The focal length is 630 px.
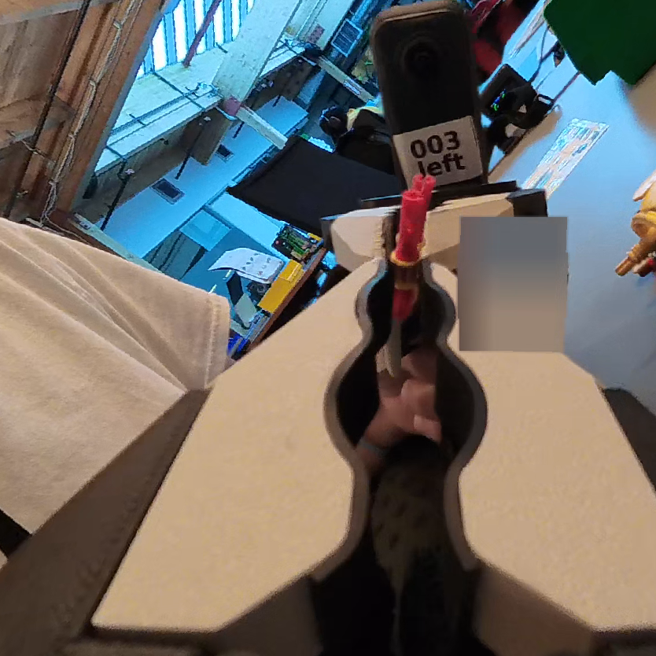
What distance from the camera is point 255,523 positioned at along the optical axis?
0.250ft

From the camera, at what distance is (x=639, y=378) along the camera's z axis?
260 mm

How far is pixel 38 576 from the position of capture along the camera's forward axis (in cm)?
7.4

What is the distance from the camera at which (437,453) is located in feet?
1.140

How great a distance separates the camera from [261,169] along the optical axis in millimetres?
1375

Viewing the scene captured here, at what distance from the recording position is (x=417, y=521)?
0.320 metres
